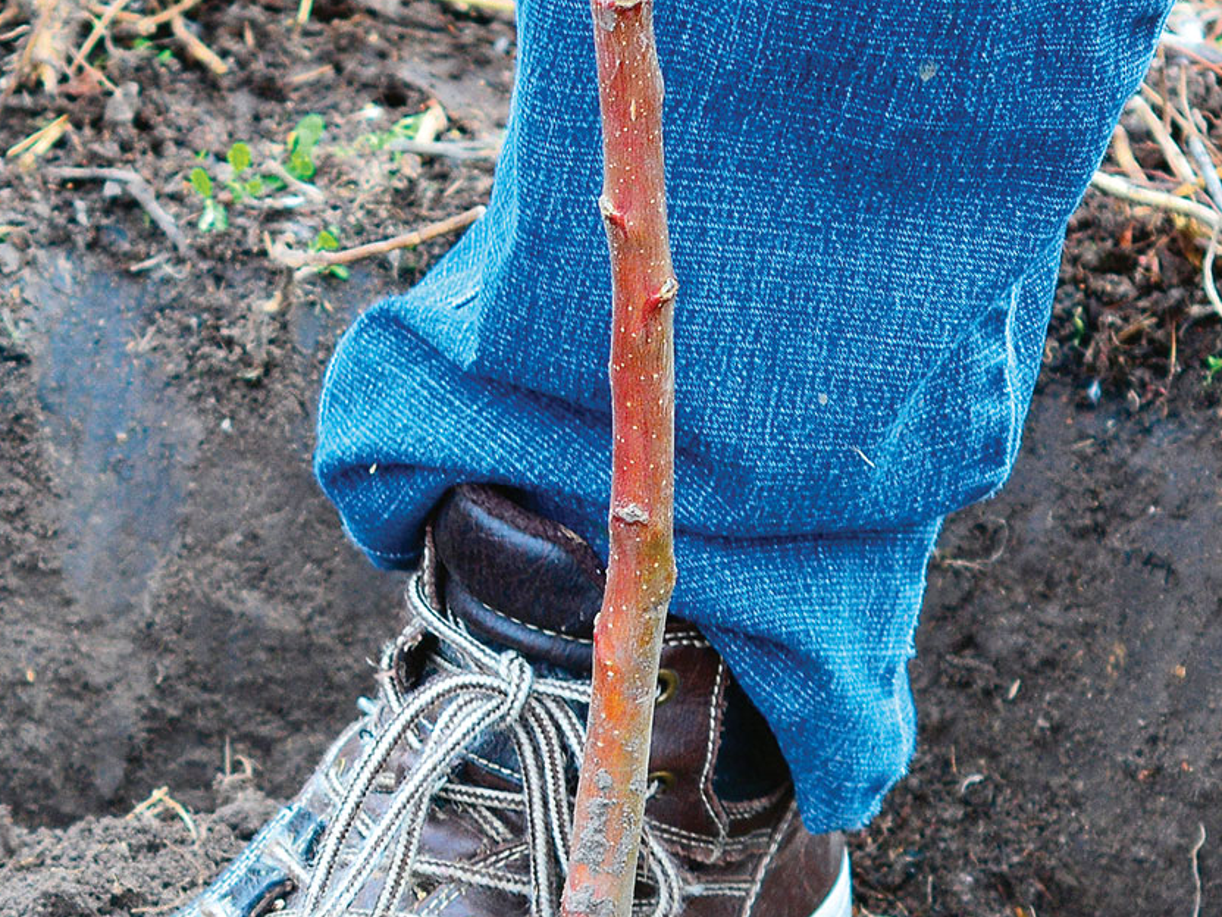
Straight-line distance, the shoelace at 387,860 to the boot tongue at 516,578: 8.4 cm.
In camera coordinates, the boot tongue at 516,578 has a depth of 74.4 cm.
